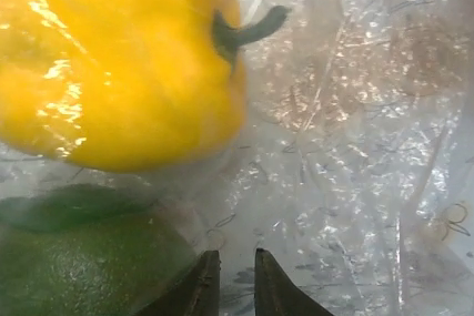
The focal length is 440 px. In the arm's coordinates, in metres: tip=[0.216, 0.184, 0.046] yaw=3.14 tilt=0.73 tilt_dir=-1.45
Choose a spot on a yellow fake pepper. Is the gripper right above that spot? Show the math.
Yellow fake pepper: pixel (100, 42)
Where the gripper would land: (247, 239)
Offset right in the picture ≈ -0.031 m
Offset up in the picture ≈ 0.067 m
Picture right, in the arm's axes = (cos(yaw), sin(yaw)) = (cos(3.14), sin(3.14)) = (-1.000, 0.002)
Picture up, in the arm's axes = (-sin(yaw), cos(yaw)) = (-0.002, -1.000)
Move = offset right * picture right + offset up * picture up = -0.031 * (-1.000, 0.002) + 0.067 * (-0.002, -1.000) = (0.031, -0.067) m
Goal = tip + move = (0.216, 0.184) + (0.031, -0.067) = (0.247, 0.117) m
Length of the move = sqrt(0.031^2 + (-0.067)^2) = 0.074 m
Lined up (within 0.02 m)? 0.074 >= 0.02, so no
